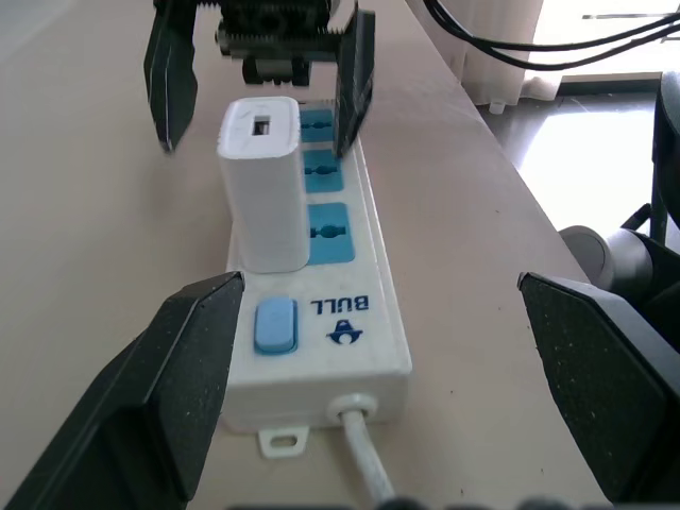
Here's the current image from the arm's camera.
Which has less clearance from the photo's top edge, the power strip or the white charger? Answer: The white charger.
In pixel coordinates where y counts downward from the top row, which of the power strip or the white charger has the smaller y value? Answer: The white charger.
